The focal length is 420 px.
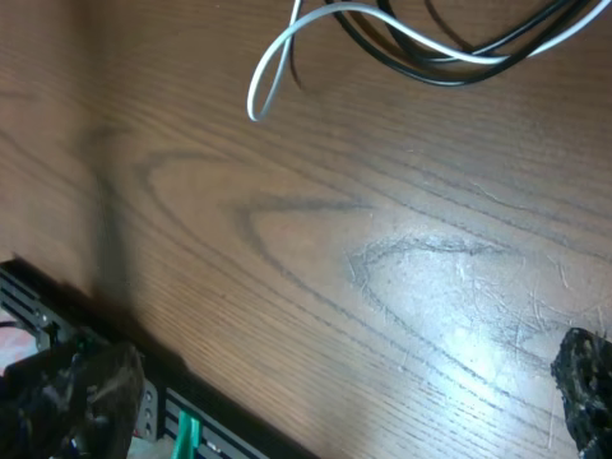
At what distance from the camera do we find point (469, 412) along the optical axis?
0.769ft

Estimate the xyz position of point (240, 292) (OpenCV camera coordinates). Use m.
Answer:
(-0.049, 0.048, 0.321)

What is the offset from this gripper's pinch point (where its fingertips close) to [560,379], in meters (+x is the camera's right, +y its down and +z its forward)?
(0.047, -0.003, -0.012)

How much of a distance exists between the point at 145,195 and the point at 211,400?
0.606 feet

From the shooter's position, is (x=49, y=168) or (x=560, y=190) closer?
(x=560, y=190)

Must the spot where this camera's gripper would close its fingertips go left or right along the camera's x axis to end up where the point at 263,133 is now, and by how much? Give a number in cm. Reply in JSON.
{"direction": "left", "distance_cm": 3.5}

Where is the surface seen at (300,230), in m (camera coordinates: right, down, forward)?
(-0.003, 0.000, 0.276)

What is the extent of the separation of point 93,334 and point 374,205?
321 mm

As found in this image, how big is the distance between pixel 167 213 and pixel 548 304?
284 mm

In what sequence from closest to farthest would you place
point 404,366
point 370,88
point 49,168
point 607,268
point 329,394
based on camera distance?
1. point 607,268
2. point 370,88
3. point 404,366
4. point 329,394
5. point 49,168

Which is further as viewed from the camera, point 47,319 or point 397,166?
point 47,319

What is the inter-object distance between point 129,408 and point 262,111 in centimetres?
21.4

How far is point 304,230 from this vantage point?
0.900 feet

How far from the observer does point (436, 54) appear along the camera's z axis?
0.204m

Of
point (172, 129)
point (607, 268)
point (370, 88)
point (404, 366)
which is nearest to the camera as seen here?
point (607, 268)

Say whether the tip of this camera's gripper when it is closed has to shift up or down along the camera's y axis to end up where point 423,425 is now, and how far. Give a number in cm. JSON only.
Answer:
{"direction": "down", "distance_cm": 8.8}

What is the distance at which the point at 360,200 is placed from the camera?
24.7 centimetres

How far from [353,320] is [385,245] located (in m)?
0.058

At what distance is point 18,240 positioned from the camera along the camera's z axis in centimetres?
51.6

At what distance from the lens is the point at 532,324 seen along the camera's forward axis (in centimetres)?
20.5

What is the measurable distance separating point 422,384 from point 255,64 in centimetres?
22.7

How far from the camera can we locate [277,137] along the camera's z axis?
0.888 ft

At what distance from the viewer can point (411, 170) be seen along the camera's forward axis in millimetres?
225

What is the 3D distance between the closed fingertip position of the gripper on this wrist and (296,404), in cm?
24.0

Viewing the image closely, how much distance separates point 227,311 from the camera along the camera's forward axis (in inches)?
13.14

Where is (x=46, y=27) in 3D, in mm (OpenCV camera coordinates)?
(-234, -183, 390)

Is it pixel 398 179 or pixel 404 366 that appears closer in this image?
pixel 398 179
